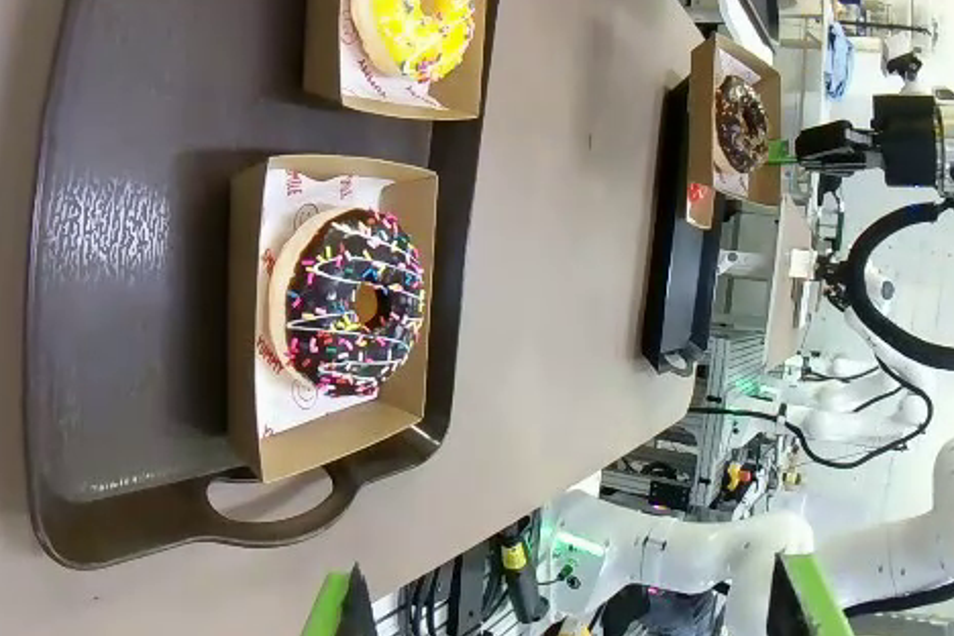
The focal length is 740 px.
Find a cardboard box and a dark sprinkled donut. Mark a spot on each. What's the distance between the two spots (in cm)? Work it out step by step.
Cardboard box: at (331, 437), depth ≈ 36.0 cm
Dark sprinkled donut: at (343, 351), depth ≈ 34.2 cm
Gap across the image ≈ 4.6 cm
Depth gap = 36.0 − 34.2 = 1.8 cm
Straight-line distance = √(gap across the image² + depth gap²) = √(4.6² + 1.8²) = 4.9 cm
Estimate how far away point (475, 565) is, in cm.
88.6
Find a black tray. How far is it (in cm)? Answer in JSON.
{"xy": [176, 76], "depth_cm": 26.7}
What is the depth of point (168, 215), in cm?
27.7
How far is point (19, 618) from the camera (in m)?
0.222
